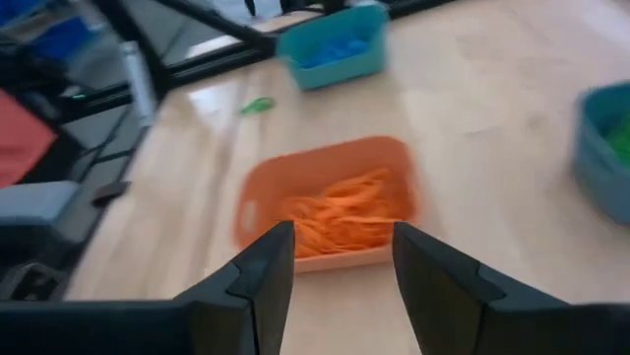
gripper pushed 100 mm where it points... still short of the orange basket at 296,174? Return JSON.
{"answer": true}
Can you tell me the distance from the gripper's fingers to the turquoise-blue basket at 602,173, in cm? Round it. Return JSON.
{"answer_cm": 22}
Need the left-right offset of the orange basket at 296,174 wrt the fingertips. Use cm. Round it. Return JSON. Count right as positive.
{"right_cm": -3}
